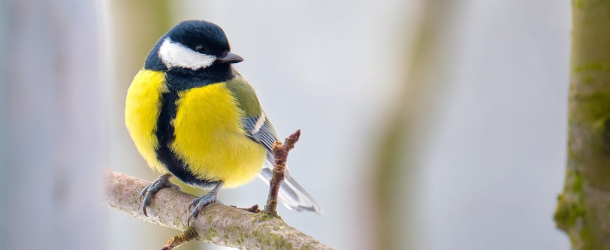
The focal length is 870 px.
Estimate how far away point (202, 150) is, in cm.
33.8
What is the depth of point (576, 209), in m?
0.225
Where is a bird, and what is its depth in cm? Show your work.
Pixel: (202, 119)
Endpoints: (156, 44), (295, 210)
Size in the image = sqrt((295 - 156)**2 + (210 - 44)**2) = 217 px
Physical size ~ 8.5 cm
Depth = focal length * physical size / size in the image = 870 * 8.5 / 217 = 34.1 cm
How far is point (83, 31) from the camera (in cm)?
22.5
